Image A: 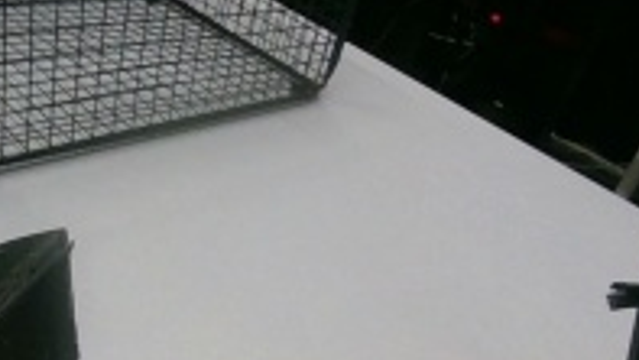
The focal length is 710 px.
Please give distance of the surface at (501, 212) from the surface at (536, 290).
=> 7.6 cm.
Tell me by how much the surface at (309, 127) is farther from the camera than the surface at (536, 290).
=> 9.1 cm.
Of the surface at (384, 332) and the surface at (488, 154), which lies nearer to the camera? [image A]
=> The surface at (384, 332).
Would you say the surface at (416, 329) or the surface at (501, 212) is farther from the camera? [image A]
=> The surface at (501, 212).
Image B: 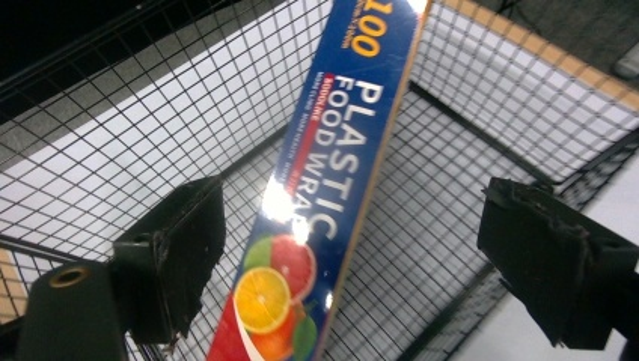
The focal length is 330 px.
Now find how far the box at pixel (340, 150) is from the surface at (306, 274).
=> 6.3 cm.
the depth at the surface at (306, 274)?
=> 15.9 cm.
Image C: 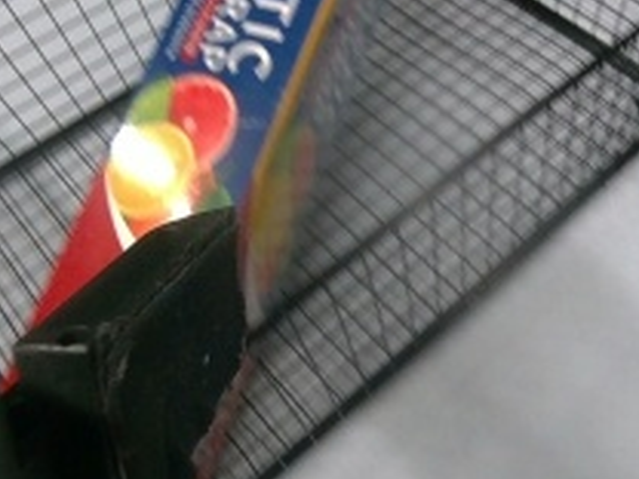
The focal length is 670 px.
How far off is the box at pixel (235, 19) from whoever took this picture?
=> 22.5 cm.
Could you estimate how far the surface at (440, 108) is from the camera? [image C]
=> 32.9 cm.
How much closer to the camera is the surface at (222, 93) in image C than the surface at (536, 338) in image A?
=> 12.8 cm.
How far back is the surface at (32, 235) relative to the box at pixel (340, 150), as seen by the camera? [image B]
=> 11.8 cm.
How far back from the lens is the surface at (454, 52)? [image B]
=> 33.8 cm.
